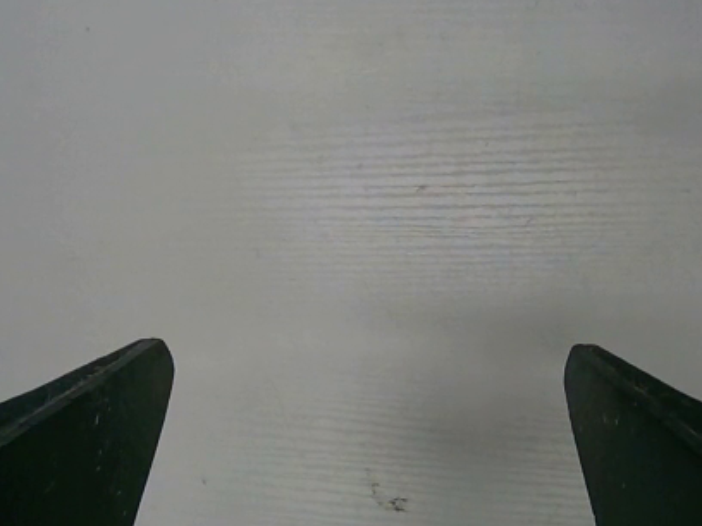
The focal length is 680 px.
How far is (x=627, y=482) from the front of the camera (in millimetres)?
108

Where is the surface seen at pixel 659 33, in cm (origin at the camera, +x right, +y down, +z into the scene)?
(11.9, -8.9, 25.3)

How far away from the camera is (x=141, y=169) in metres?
0.299

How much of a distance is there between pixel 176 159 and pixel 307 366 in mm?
106

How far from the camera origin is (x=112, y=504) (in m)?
0.122

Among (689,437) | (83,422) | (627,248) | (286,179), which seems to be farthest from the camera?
(286,179)

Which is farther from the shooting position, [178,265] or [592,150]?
[178,265]

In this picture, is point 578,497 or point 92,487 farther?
point 578,497

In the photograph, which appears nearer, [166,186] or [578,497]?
[578,497]

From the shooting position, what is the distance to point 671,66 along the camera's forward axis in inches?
9.90

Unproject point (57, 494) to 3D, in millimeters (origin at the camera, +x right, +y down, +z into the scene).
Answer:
(-44, 35, 103)

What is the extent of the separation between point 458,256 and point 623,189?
6.9 centimetres

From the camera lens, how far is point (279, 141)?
285 millimetres

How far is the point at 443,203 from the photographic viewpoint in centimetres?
27.0

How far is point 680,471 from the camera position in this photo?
0.289 ft

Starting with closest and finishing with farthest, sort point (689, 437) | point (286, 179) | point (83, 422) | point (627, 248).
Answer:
point (689, 437) → point (83, 422) → point (627, 248) → point (286, 179)

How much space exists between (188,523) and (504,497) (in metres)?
0.137

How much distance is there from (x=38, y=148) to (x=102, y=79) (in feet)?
0.141

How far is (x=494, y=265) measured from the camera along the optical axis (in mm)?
265

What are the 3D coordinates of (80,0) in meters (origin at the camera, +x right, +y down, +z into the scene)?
(-0.120, -0.117, 0.307)

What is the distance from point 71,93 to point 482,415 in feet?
0.746

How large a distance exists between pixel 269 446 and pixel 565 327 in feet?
0.434

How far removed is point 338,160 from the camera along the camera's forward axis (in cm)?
28.0
